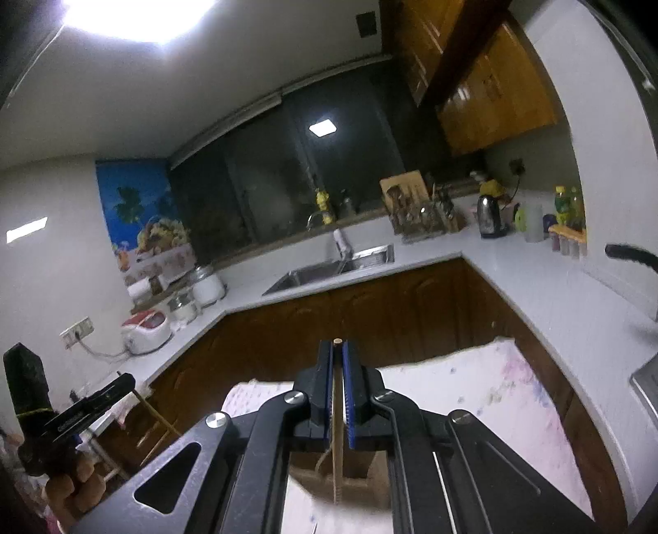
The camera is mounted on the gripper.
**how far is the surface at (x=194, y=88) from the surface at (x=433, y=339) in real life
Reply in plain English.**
A string stretched from the surface at (x=433, y=339) to the surface at (x=194, y=88) would measure 222 cm.

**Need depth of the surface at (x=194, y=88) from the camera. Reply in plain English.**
The distance between the lens and the surface at (x=194, y=88) is 112 cm.

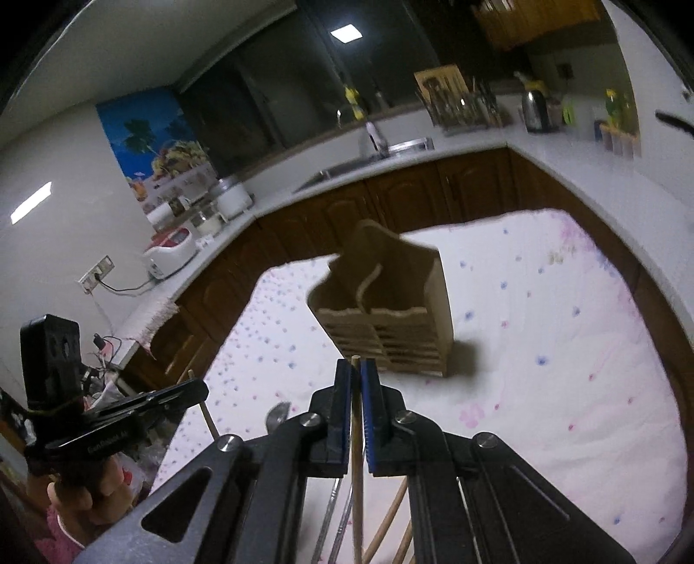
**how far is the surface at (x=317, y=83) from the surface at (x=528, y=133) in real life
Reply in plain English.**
A string stretched from the surface at (x=528, y=133) to the surface at (x=317, y=83) would measure 146 cm.

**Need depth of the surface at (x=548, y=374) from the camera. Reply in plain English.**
The distance between the lens and the surface at (x=548, y=374) is 24 cm.

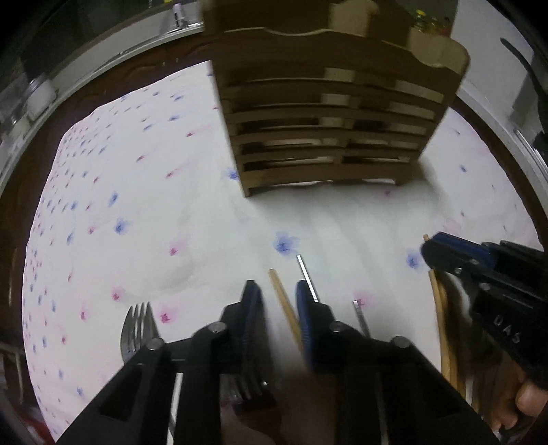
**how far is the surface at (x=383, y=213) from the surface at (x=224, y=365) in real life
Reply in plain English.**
A string stretched from the surface at (x=224, y=365) to the surface at (x=383, y=213) would measure 15 cm.

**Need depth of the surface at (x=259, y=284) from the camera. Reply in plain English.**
The distance between the lens and the surface at (x=259, y=284) is 14 cm.

